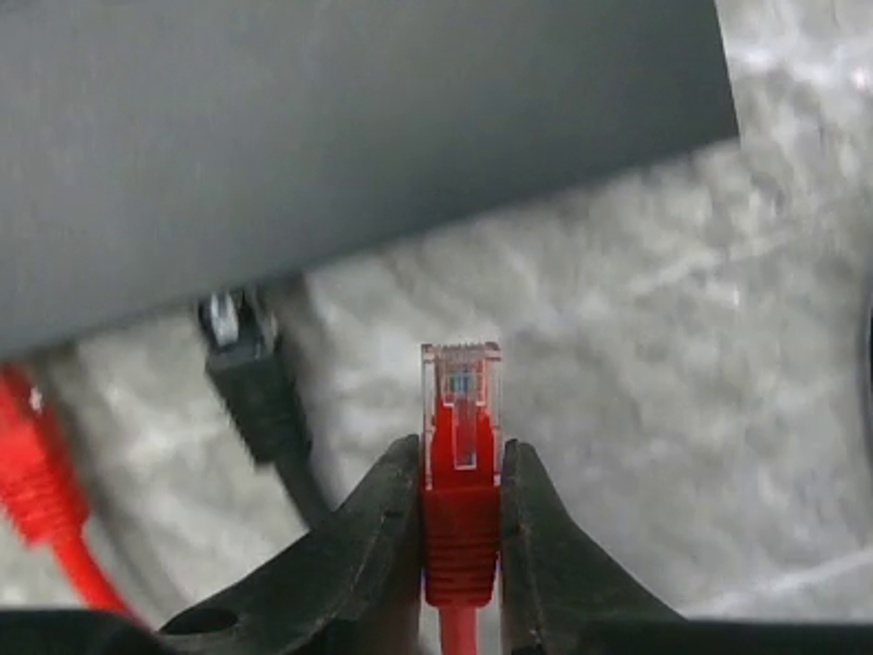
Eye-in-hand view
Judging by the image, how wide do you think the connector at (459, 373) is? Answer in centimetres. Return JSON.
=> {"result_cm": 1.1}
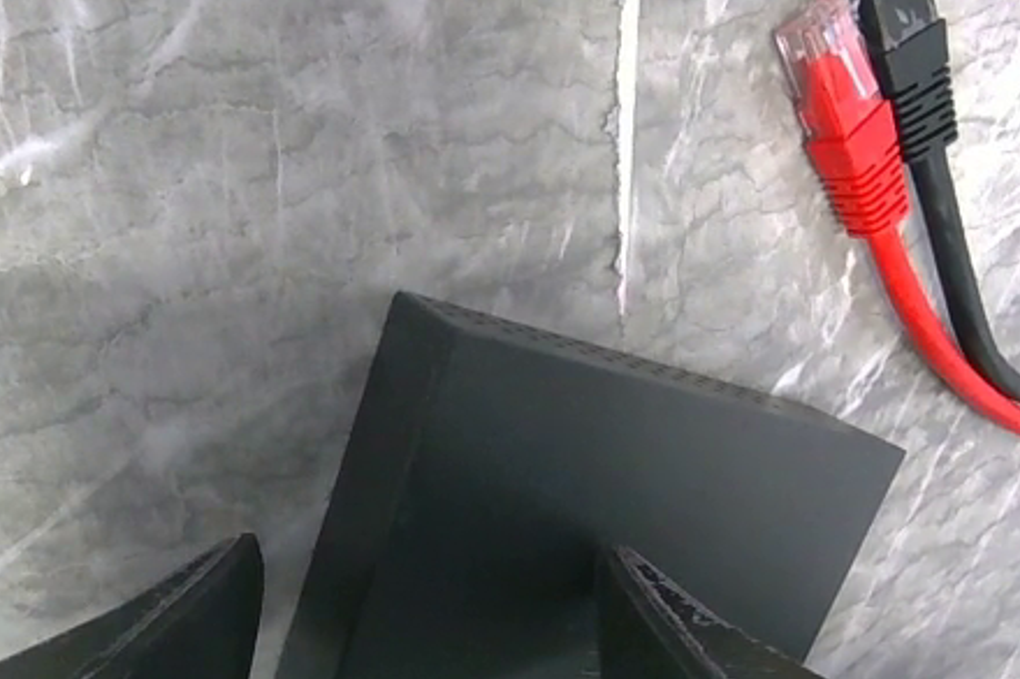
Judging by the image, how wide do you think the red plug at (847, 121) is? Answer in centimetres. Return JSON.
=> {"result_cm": 1.5}
